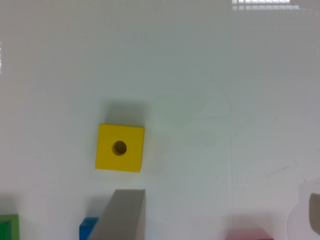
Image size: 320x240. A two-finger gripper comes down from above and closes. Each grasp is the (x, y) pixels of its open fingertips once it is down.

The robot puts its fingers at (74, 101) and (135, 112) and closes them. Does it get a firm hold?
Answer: No

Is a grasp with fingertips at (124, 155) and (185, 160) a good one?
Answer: No

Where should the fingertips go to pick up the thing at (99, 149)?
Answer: [[90, 143], [152, 149]]

